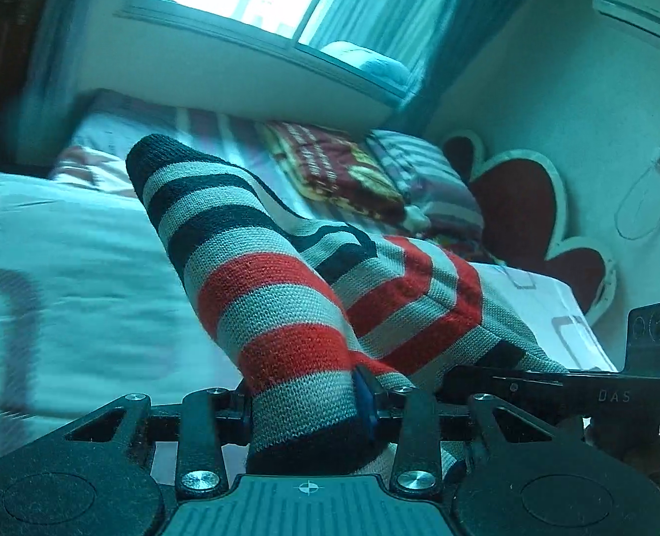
Query: Give the pixel coordinates of the bed.
Result: (38, 240)
Query: Depth of the point at (369, 149) from the viewer? I need it in centimetres. A rough figure will do. Number only.
Result: 192
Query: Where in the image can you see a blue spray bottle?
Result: not in this picture
